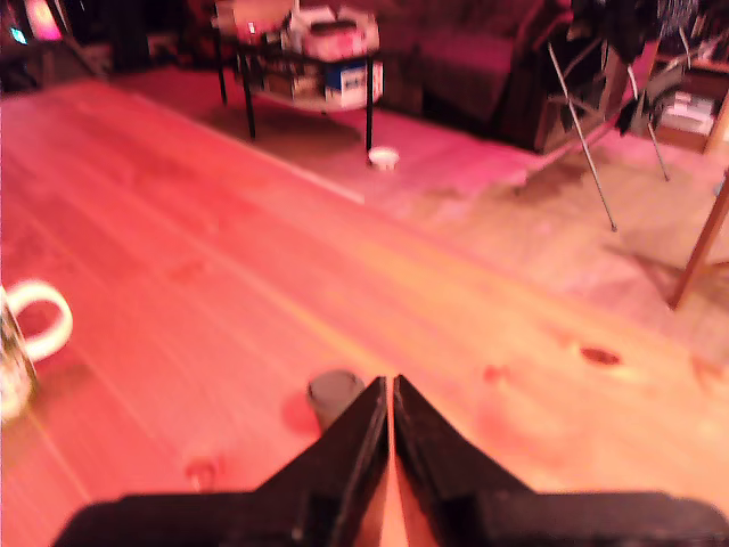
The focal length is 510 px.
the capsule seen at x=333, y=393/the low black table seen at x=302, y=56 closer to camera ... The capsule
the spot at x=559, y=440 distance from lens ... 32 cm
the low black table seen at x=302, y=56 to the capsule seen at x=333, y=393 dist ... 241 cm
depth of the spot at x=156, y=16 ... 344 cm
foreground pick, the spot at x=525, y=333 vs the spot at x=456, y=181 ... The spot at x=525, y=333
